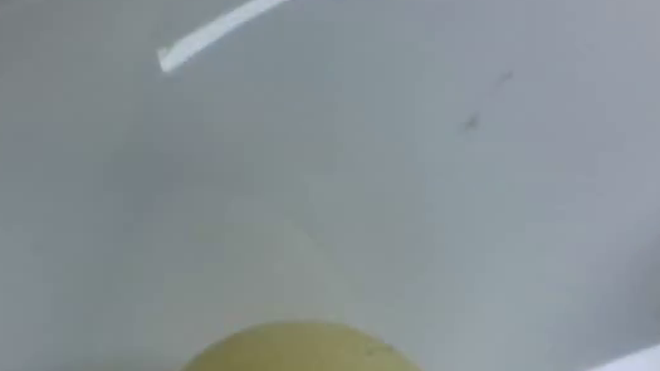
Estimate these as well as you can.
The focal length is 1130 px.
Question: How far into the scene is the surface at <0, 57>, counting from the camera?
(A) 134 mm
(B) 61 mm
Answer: A

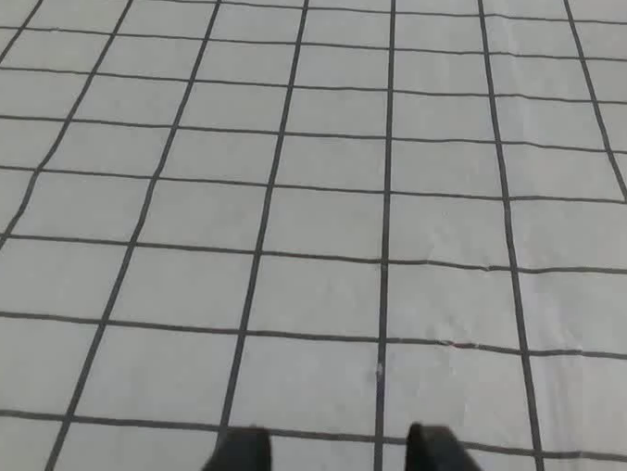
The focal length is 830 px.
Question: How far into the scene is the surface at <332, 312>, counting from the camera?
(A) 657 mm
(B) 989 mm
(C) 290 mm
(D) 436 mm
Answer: C

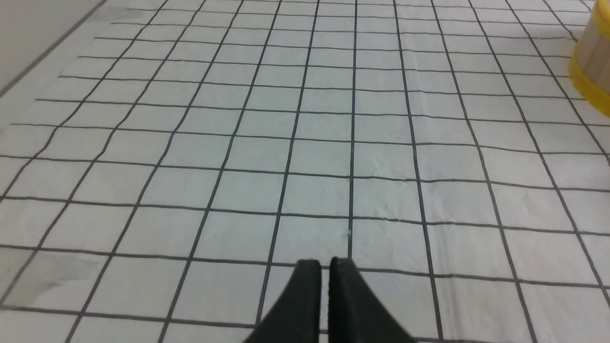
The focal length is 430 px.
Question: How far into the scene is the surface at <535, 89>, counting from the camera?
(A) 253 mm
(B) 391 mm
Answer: B

